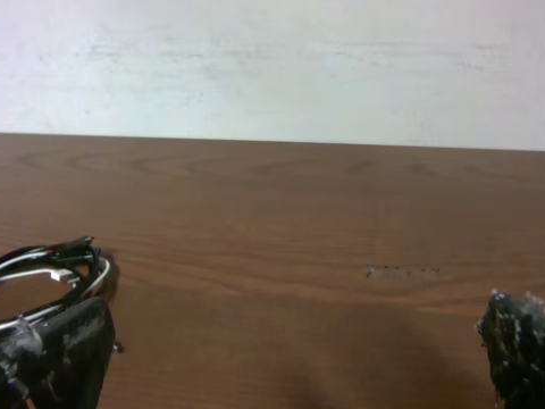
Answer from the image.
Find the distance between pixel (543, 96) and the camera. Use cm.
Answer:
51.4 cm
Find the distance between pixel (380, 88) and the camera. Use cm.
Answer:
55.2 cm
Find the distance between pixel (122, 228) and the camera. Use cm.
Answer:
43.3 cm
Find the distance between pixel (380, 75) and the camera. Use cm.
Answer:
54.3 cm
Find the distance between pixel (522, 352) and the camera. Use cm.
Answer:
7.3 cm
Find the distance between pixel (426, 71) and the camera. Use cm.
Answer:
52.7 cm
